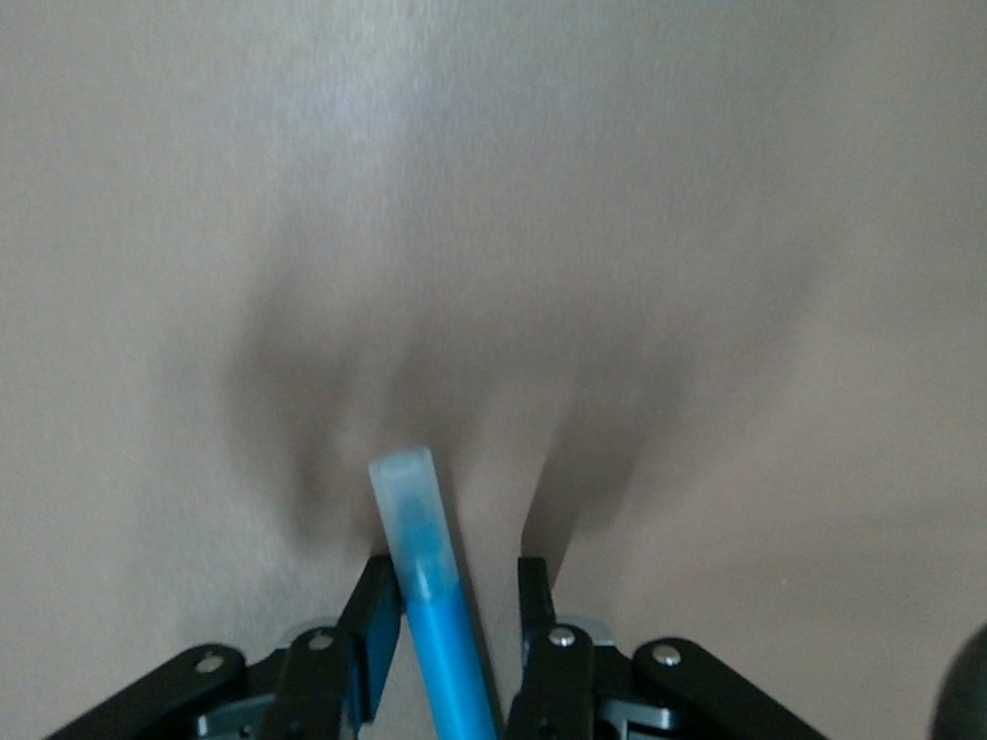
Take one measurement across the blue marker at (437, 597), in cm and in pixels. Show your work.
Physical span ≈ 1.4 cm
Endpoints: (406, 605), (461, 591)
Span in pixels = √((461 - 406)² + (605 - 591)²) = 57 px
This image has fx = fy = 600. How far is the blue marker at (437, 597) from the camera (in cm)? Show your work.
Distance from the camera = focal length × physical span / span in pixels = 600 × 1.4 / 57 = 14.7 cm
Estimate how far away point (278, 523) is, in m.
0.149
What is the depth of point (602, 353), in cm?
15.0
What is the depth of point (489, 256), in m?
0.141
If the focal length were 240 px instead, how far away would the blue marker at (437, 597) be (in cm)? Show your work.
Distance from the camera = focal length × physical span / span in pixels = 240 × 1.4 / 57 = 5.9 cm
